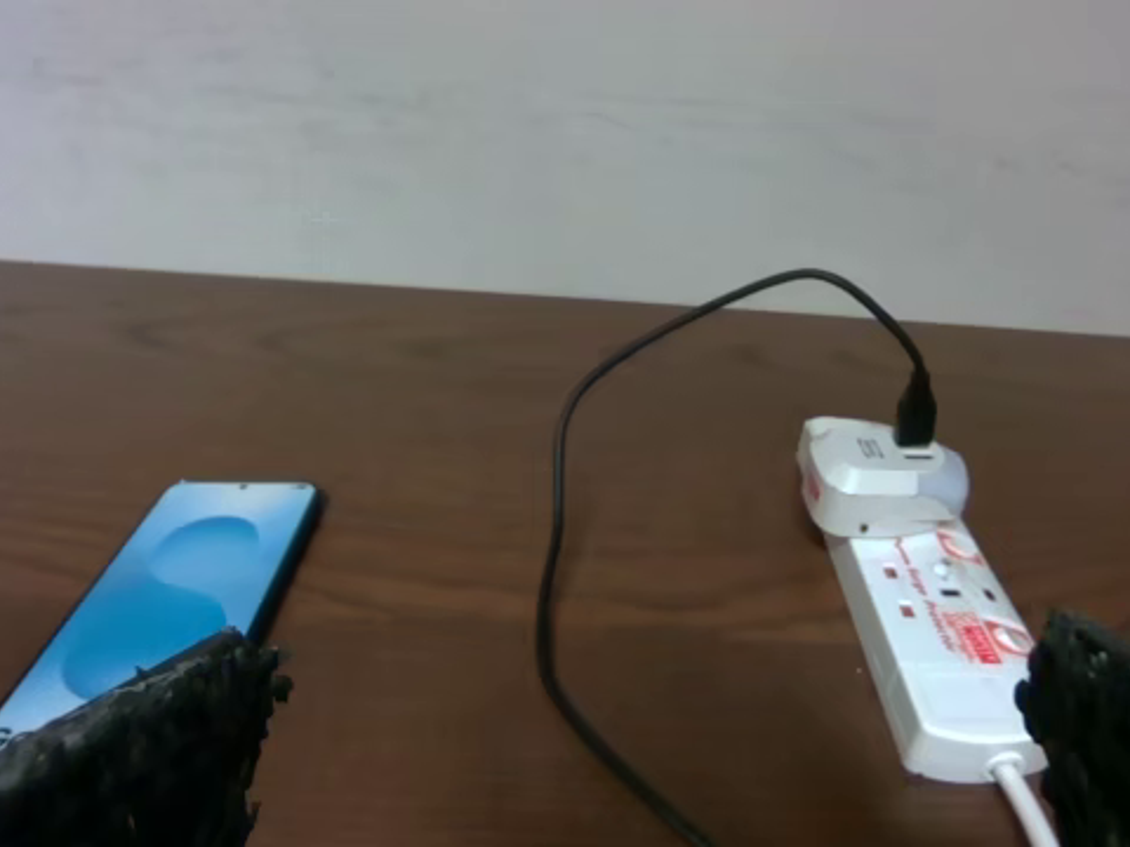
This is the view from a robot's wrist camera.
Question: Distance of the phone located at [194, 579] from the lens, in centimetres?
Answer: approximately 31.7 centimetres

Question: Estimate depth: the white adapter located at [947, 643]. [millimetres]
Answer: approximately 292 millimetres

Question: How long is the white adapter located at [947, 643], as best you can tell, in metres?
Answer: approximately 0.154 metres

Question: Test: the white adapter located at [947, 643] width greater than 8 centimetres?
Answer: no

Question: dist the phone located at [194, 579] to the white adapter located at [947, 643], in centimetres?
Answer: approximately 30.5 centimetres

